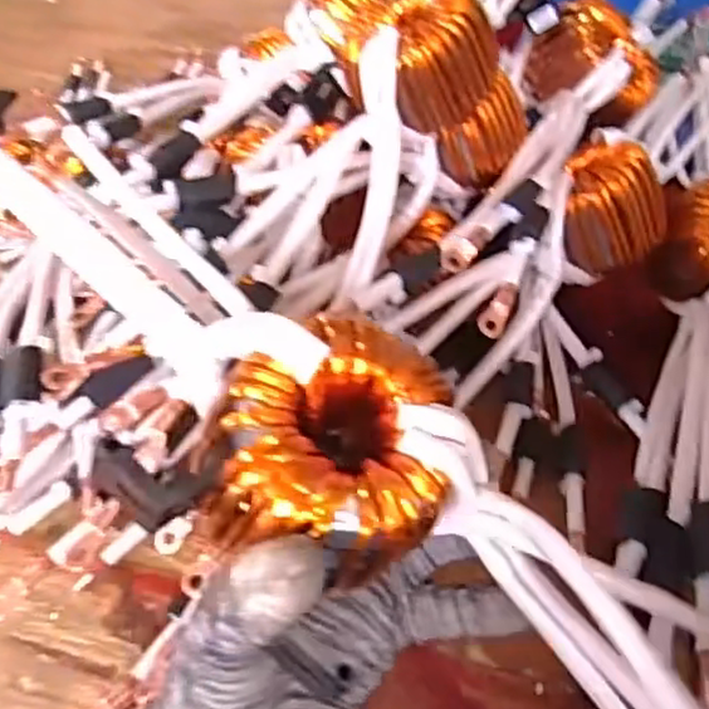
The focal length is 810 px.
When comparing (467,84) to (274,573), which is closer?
(274,573)

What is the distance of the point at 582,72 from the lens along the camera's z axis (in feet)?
1.57

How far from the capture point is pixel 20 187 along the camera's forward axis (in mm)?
282

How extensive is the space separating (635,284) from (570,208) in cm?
8.7

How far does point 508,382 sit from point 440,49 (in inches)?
7.28

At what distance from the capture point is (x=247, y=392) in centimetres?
25.6

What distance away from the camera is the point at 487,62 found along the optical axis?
1.382 feet

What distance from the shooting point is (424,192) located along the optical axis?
461mm

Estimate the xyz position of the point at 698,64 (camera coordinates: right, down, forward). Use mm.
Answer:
(243, -204, 532)

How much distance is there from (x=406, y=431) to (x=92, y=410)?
0.591ft

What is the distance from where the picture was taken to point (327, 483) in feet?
0.80

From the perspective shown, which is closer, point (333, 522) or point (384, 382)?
point (333, 522)

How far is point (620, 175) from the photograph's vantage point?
0.43m

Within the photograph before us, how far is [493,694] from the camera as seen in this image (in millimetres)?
361

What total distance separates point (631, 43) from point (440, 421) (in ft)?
1.22

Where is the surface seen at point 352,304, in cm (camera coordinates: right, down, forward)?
(0.0, -2.4, 38.5)

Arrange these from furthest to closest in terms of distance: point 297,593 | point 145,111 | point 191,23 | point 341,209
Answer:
point 191,23
point 145,111
point 341,209
point 297,593

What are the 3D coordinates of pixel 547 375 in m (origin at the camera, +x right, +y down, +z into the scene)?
(0.114, 0.012, 0.471)

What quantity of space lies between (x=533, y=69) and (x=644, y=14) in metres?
0.17

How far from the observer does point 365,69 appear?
406 millimetres

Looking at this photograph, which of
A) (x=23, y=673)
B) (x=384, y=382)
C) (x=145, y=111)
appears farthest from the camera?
(x=145, y=111)

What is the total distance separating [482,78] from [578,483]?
0.22 meters
